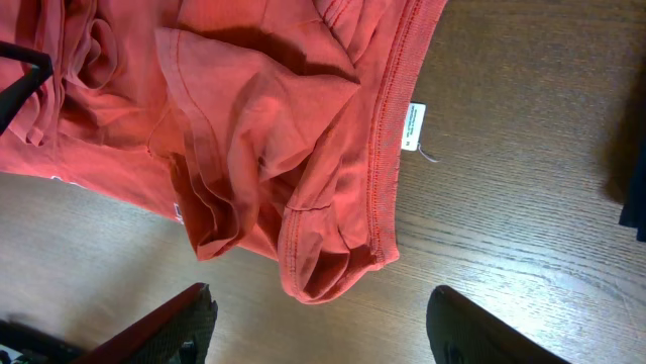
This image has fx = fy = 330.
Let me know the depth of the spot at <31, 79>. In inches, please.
Around 8.9 in

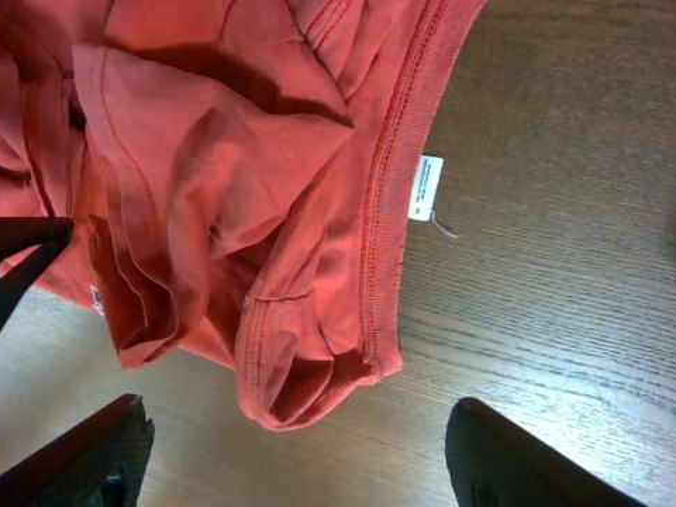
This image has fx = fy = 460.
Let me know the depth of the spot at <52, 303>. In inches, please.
Around 12.5 in

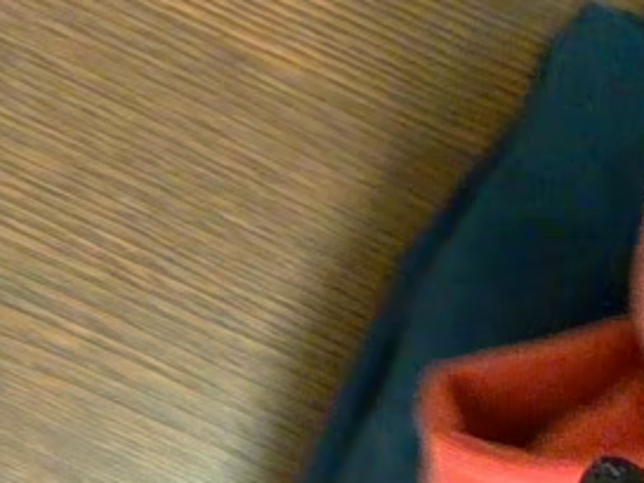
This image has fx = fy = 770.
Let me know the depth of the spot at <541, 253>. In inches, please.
Around 7.0 in

